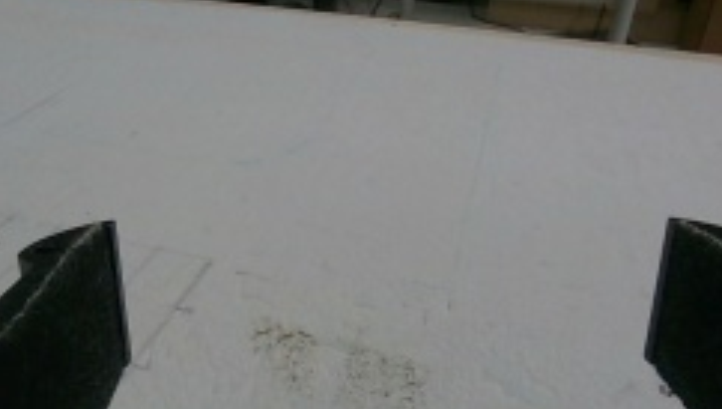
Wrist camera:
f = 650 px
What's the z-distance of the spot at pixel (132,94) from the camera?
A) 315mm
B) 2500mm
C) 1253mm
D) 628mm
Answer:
A
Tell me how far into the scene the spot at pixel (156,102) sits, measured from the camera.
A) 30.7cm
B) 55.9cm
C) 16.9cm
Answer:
A
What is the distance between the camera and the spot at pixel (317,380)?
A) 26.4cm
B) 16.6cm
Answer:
B
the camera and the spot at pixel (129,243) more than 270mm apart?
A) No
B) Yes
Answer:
A
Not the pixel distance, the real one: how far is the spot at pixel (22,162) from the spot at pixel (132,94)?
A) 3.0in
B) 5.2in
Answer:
A
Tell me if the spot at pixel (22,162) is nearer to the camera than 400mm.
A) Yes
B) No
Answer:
A
